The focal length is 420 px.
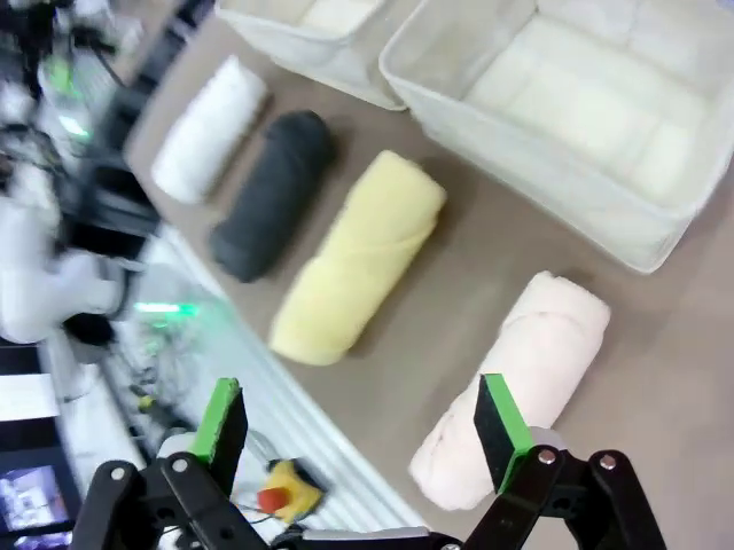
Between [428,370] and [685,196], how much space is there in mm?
294

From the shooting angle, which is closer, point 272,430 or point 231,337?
point 272,430

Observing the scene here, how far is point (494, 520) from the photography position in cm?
7.7

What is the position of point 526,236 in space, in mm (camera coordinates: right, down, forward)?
(147, -43, 364)

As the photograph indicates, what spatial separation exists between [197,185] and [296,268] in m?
0.21

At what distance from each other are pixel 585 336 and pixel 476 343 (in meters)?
0.12

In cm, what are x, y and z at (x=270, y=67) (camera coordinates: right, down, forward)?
(-15.3, -33.7, 57.7)

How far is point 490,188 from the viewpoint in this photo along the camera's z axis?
0.39 m

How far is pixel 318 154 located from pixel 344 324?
194mm

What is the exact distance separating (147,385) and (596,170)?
0.94 metres

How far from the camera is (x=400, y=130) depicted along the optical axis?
17.55 inches

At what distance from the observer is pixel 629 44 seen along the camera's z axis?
0.986 ft

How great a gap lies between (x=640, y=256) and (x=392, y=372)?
10.21 inches

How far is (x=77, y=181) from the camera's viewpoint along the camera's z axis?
1.40 metres

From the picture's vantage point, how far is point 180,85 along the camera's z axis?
710 millimetres

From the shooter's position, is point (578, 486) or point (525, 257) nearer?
point (578, 486)

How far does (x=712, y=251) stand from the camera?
0.27 metres

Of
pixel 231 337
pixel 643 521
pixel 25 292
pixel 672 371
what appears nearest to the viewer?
pixel 643 521

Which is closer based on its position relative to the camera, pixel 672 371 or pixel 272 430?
pixel 672 371

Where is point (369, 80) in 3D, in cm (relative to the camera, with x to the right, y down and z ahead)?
(0.2, -20.3, 38.5)

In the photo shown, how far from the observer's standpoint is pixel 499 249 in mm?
376

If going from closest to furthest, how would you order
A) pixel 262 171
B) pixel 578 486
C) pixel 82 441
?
1. pixel 578 486
2. pixel 262 171
3. pixel 82 441

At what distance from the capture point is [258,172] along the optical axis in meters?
0.45
